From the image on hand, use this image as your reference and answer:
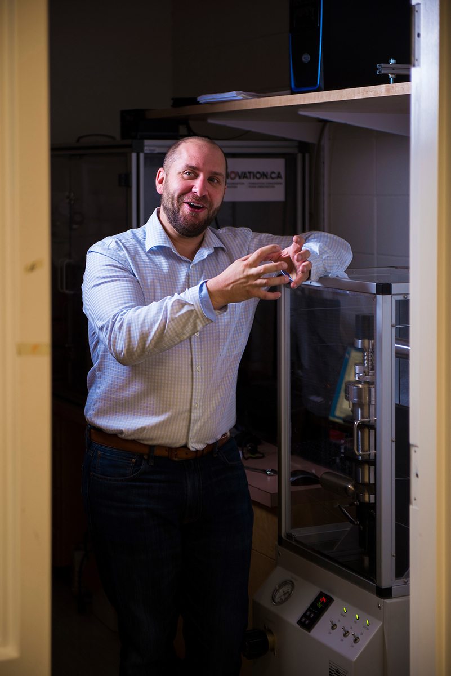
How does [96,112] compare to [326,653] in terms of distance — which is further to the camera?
[96,112]

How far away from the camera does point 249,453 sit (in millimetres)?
2254

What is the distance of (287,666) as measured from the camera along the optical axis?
1635 millimetres

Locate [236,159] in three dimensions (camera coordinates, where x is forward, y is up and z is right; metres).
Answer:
(2.37, 0.63, 0.04)

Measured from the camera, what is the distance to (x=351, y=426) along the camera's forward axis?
1.63m

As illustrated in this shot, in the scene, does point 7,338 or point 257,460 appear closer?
point 7,338

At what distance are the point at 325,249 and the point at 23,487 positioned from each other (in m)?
1.10

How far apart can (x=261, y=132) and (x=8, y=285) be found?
6.14ft

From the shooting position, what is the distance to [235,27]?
3.02m

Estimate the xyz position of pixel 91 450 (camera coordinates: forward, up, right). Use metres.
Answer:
(1.62, -0.27, -0.33)

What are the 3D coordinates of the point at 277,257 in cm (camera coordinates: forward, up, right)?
(153, 18, 12)

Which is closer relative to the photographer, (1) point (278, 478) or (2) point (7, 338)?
(2) point (7, 338)

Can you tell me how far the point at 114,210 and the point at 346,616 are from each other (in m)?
1.72

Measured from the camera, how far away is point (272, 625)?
170 cm

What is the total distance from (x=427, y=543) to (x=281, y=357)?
90 centimetres

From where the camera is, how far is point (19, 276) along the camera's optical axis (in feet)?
2.33

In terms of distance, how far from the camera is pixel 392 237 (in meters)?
2.23

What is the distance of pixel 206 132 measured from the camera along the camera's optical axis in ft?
9.85

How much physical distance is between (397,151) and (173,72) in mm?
1800

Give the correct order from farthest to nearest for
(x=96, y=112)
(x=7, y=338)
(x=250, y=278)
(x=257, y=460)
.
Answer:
(x=96, y=112) → (x=257, y=460) → (x=250, y=278) → (x=7, y=338)

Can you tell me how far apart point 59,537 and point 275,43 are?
2.34 meters

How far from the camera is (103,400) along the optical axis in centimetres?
158

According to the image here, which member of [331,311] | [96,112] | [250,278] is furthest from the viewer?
[96,112]
